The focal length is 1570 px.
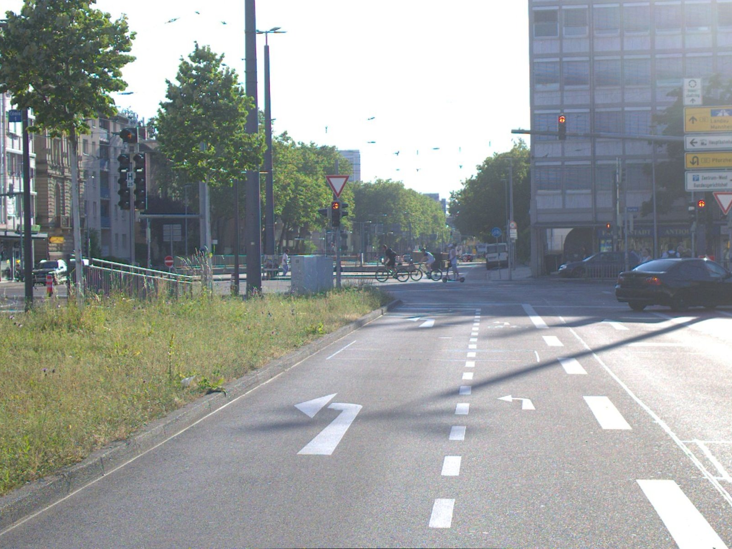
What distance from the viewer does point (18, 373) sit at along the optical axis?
52.1ft

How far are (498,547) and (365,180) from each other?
43059 millimetres

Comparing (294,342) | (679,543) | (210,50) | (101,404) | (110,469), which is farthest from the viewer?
(210,50)

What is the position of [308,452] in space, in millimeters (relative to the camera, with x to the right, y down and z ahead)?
(-438, 1344, 11910)

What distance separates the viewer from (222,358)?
19165 millimetres

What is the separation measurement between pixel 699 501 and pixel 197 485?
320 cm

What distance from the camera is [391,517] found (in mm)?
9034

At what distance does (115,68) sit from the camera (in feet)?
71.0

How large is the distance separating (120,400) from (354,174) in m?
37.4

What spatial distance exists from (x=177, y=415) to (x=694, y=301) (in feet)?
94.3

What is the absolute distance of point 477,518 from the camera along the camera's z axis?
899cm

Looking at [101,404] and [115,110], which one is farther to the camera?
[115,110]

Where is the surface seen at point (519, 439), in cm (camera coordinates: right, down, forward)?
(125, 134, 1275)

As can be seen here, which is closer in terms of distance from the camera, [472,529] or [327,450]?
[472,529]

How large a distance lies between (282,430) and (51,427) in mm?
2303

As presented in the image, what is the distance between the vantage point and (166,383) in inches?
601

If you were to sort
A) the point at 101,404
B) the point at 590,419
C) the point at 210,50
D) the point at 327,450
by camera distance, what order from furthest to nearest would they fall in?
the point at 210,50 → the point at 590,419 → the point at 101,404 → the point at 327,450

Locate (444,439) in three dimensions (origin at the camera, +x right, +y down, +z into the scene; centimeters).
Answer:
(64, 133, 1274)

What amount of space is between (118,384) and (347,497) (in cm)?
585

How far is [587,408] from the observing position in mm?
15201

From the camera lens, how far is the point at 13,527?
27.0ft

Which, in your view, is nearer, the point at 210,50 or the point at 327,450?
the point at 327,450

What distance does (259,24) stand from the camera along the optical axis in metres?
39.6
